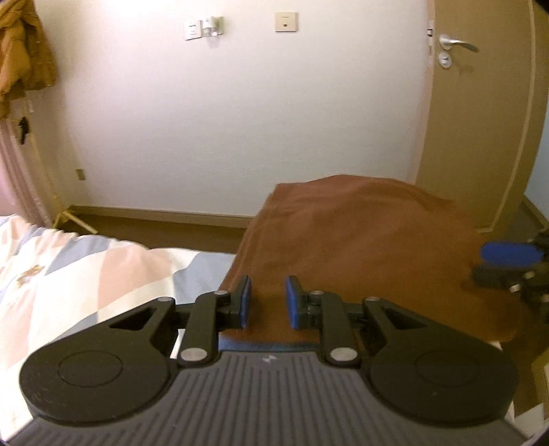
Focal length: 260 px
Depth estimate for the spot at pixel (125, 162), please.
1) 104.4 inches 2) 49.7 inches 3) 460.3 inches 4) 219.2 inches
2
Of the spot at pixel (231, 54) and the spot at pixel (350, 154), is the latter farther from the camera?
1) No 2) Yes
2
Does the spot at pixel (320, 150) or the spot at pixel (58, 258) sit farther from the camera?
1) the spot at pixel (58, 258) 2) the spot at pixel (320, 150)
2
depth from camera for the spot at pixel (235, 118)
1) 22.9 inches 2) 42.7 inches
2
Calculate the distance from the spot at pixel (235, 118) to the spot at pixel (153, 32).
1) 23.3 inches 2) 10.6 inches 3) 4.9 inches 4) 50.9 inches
1
